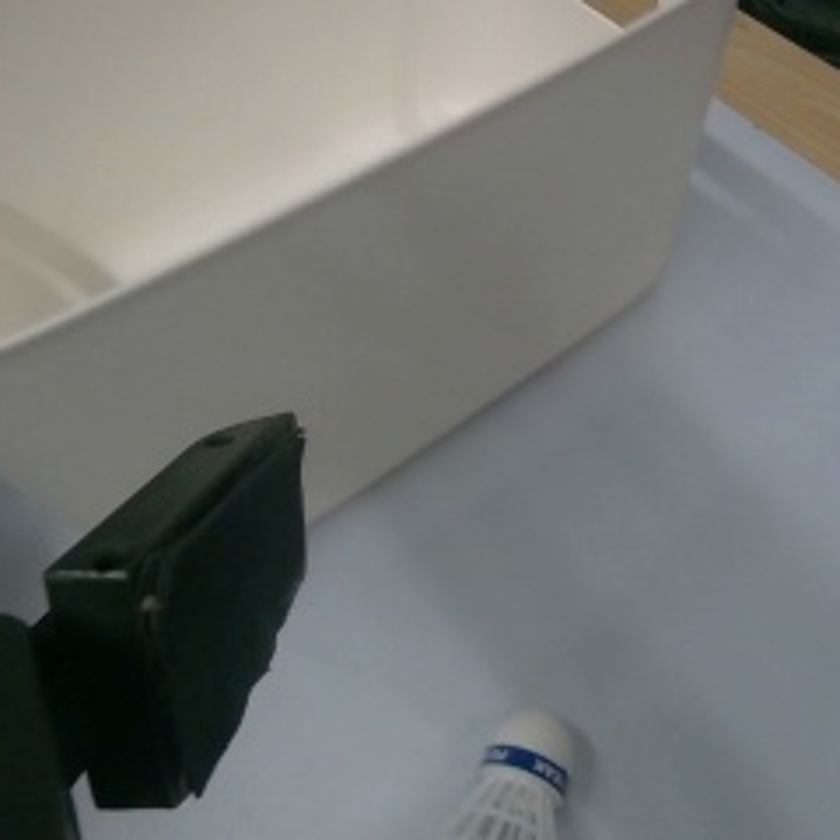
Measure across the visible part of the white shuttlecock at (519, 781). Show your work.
Physical size ≈ 2.5 cm
Opposite edges: (481, 772), (566, 792)
Size in pixels = sqrt((566 - 481)^2 + (792 - 772)^2) = 87 px
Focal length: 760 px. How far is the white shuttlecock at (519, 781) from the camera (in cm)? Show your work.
Distance = focal length * physical size / size in pixels = 760 * 2.5 / 87 = 21.8 cm
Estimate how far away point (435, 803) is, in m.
0.23
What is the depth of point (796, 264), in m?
0.34
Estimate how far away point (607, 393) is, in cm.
30.6
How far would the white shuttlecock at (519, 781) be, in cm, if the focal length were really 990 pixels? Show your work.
Distance = focal length * physical size / size in pixels = 990 * 2.5 / 87 = 28.4 cm
